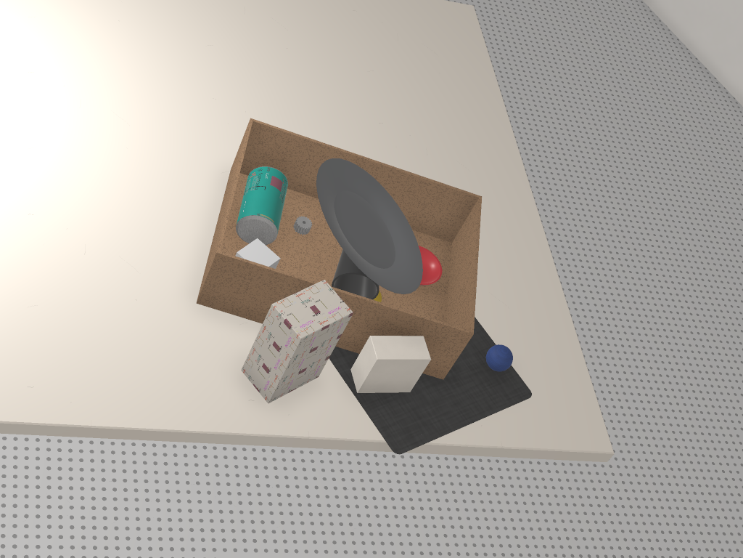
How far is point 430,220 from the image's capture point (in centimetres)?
218.7

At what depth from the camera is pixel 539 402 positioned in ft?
6.773

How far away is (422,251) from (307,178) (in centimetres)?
22.6

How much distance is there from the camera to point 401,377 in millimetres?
1942

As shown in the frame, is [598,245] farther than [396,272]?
Yes

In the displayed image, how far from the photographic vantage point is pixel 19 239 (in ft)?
6.276

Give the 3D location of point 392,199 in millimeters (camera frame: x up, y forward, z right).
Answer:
(129, 2112, 34)

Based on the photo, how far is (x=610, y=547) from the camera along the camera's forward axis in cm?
285.0

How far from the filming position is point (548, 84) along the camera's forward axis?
3.863 metres

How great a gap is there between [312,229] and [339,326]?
0.331 m

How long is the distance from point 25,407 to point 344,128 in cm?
83.7

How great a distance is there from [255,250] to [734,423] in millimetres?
1693

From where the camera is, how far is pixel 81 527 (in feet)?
8.030

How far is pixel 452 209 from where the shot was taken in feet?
7.100

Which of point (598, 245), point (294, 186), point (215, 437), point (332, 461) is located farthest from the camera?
point (598, 245)

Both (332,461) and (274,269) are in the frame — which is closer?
(274,269)

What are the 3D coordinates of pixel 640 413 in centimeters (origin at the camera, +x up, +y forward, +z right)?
(-32.3, 313.9, 64.9)
